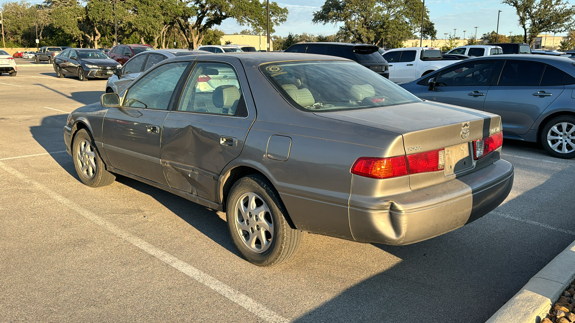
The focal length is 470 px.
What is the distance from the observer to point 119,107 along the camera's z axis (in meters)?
5.01

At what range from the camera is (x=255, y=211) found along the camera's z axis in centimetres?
362

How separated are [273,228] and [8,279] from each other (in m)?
1.98

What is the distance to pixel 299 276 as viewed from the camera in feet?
11.7

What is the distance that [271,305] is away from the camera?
10.3ft

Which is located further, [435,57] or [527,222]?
[435,57]

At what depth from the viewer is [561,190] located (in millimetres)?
5684

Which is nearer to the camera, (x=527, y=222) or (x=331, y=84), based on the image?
(x=331, y=84)

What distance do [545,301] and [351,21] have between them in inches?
2234

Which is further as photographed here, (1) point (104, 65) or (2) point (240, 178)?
(1) point (104, 65)

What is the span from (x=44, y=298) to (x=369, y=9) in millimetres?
55689

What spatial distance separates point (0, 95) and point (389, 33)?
45.9 metres

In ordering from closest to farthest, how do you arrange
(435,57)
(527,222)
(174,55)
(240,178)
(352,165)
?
(352,165)
(240,178)
(527,222)
(174,55)
(435,57)

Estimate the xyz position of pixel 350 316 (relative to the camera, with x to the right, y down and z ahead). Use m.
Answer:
(0.40, 0.98, 3.01)

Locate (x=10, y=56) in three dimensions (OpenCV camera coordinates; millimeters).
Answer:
(-15087, -5715, 25859)

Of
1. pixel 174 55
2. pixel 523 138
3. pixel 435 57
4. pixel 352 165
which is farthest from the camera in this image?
pixel 435 57

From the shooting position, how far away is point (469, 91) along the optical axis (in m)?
8.19

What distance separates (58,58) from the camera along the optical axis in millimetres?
24266

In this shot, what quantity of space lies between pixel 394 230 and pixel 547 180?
161 inches

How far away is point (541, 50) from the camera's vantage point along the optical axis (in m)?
30.6

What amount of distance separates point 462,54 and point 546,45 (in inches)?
2655

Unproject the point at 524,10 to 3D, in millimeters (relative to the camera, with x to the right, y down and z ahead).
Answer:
(21422, -13627, 42844)

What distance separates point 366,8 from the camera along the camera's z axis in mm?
54688
